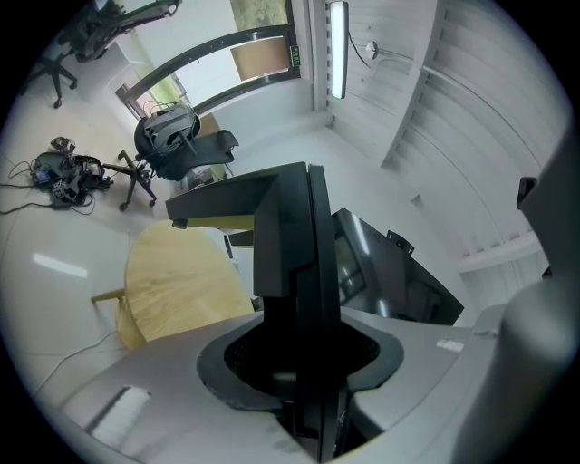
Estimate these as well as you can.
I'd like the distance from the camera to pixel column 205, row 285. Measure in m.
Around 0.39 m.
Could you check if pixel column 201, row 269 is closer to the camera than 0.3 m? Write 1 for yes and 0 for no.
0
Camera-to-pixel column 335, row 165 range? Measure in m.
Around 1.60 m.
How far off is pixel column 321, row 116 from whoever took this picture? Measure in m.
Around 1.78 m.
I'd like to know the distance between pixel column 367, row 232 and pixel column 295, row 129. Measure in m.
Around 1.87 m.
How far is pixel column 358, row 196 from me, looking through this camera? Measure in m.
Around 1.41 m.
Find which of pixel column 295, row 129 and pixel column 367, row 232 lies farther from the camera.
Pixel column 295, row 129.
